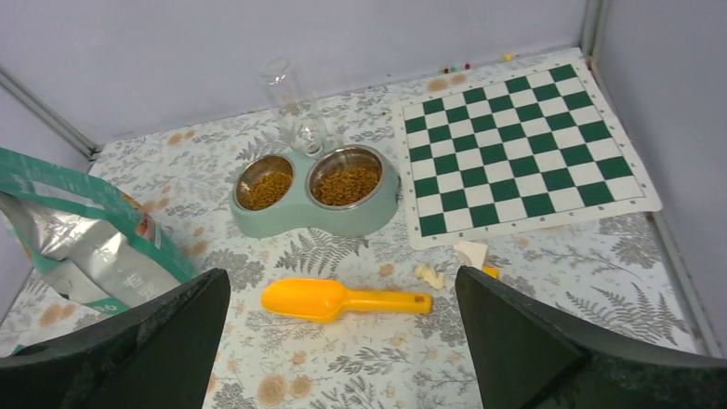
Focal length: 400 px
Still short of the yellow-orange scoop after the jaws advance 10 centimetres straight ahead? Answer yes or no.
yes
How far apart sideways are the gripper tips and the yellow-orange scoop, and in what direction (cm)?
left 3.9 centimetres
